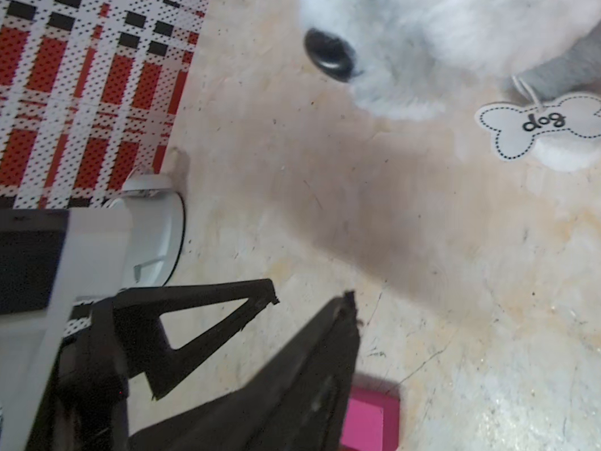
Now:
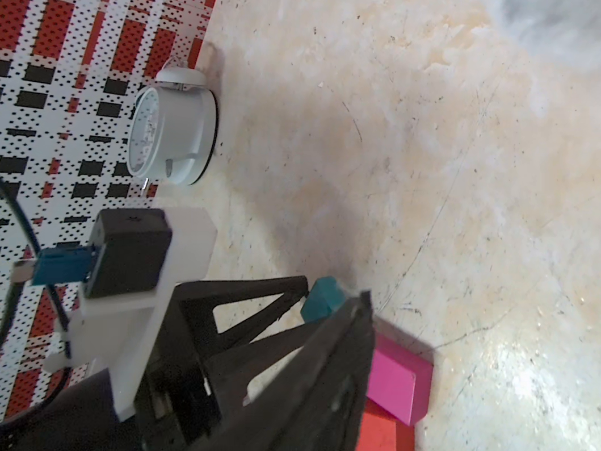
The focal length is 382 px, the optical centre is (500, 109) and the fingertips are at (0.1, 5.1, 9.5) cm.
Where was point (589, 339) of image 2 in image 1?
[519, 336]
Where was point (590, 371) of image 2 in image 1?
[523, 363]
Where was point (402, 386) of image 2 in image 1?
[371, 424]
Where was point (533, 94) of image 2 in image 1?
[457, 144]
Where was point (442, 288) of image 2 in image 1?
[401, 327]
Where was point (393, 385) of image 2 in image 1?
[362, 425]
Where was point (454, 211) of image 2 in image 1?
[405, 255]
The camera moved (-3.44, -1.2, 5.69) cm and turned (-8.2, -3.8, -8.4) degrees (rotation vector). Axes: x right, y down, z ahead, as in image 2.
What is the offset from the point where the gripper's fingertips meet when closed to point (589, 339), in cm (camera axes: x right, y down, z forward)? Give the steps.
In image 1: (519, 336)
Lens distortion: small
Corrected for the turn = (519, 336) rotated by (8.2, 3.8, 8.4) degrees = (515, 270)
Disparity in x = 515 - 589 = -74 px
Pixels from centre = 515 - 500 = 15 px
Depth = (focal length * move right - pixels from centre * move ahead) / disparity = (382 * (-3.44) - 15 * 5.69) / (-74) = (-1314.08 - 85.35) / (-74) = -1399.43 / (-74) = 18.9 cm
Right of the camera ~ 4.4 cm
Down from the camera ~ 10.6 cm
From the fingertips = (right, down, depth) - fingertips = (4.4, 10.6, 18.9) - (0.1, 5.1, 9.5) = (4.3, 5.5, 9.4) cm
If I closed now, would that point be between the fingertips? no
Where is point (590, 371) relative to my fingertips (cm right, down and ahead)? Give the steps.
In image 1: (523, 363)
Lens distortion: small
Corrected for the turn = (523, 363) rotated by (8.2, 3.8, 8.4) degrees = (515, 294)
Disparity in y = 294 - 371 = -77 px
Pixels from centre = 294 - 109 = 185 px
Depth = (focal length * move down - pixels from centre * move ahead) / disparity = (382 * (-1.2) - 185 * 5.69) / (-77) = (-458.4 - 1052.65) / (-77) = -1511.05 / (-77) = 19.6 cm
Right of the camera ~ 4.6 cm
Down from the camera ~ 12.5 cm
From the fingertips = (right, down, depth) - fingertips = (4.6, 12.5, 19.6) - (0.1, 5.1, 9.5) = (4.5, 7.4, 10.1) cm
If I closed now, would that point be between the fingertips? no
